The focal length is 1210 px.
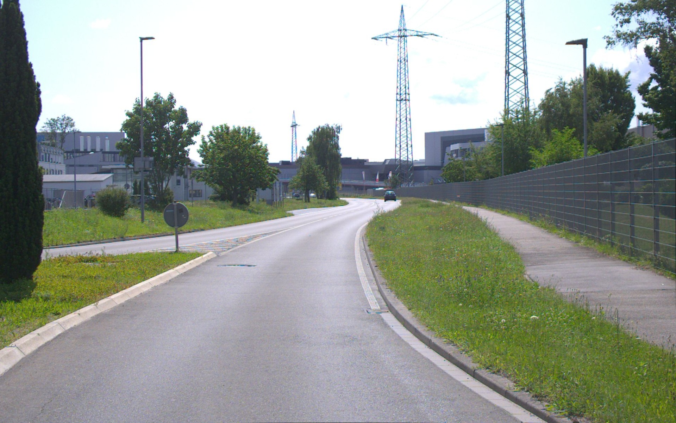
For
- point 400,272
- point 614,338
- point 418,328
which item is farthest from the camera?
point 400,272

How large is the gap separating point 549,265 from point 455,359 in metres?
12.5

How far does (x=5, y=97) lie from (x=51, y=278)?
13.0 ft

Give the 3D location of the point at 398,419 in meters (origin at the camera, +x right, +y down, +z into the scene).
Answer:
(0.42, 1.40, 8.05)

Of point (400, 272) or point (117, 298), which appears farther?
point (400, 272)

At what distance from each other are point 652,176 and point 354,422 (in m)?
14.3

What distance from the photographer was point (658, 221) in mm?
20517

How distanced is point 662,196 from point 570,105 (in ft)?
197

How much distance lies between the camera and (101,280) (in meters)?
19.2

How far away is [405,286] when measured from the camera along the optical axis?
701 inches

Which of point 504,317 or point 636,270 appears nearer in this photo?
point 504,317

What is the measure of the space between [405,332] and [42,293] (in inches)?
224

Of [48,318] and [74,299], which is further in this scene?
[74,299]

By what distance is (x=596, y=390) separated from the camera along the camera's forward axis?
8.36 m

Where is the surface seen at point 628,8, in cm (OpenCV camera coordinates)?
(641, -432, 2643)

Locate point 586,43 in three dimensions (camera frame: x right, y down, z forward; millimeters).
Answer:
(6394, -4130, 30715)

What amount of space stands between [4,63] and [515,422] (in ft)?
36.7

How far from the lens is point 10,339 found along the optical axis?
12.1 meters

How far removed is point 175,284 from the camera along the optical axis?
776 inches

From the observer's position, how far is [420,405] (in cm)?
872

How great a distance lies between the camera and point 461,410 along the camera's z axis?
8446mm

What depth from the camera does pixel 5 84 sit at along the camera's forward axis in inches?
666

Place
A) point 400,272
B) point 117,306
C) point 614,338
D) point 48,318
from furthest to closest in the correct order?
point 400,272 → point 117,306 → point 48,318 → point 614,338
